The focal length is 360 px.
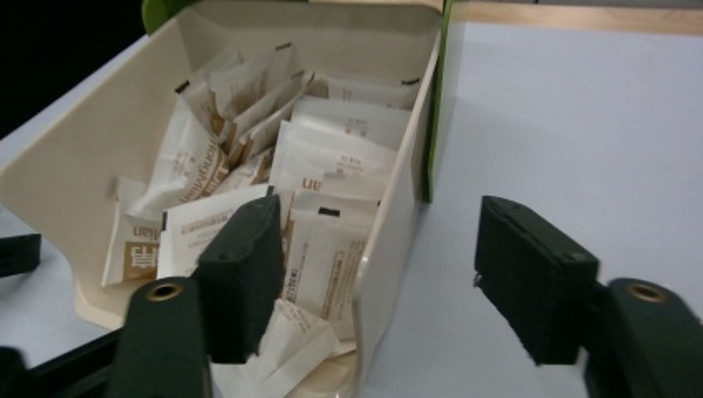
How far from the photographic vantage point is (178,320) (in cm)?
5.8

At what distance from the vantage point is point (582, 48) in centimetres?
32.0

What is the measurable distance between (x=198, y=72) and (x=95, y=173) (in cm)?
7.3

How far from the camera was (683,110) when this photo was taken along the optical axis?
0.851ft

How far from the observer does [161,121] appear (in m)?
0.178

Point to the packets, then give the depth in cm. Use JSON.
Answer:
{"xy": [274, 181], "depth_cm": 16.1}

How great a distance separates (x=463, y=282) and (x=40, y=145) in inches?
7.90

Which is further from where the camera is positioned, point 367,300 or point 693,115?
point 693,115

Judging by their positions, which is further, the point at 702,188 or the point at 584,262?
the point at 702,188

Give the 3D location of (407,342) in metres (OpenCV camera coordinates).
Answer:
(0.028, 0.073, 0.182)

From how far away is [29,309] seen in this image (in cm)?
22.1

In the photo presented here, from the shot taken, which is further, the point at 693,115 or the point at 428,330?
the point at 693,115

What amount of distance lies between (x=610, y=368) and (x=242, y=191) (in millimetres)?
136

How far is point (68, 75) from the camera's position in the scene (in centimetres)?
63.5

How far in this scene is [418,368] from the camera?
0.174 metres

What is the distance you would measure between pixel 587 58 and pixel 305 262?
314 mm

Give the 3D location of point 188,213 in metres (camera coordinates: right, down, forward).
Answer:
(-0.076, 0.007, 0.168)

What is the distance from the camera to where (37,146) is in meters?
0.133
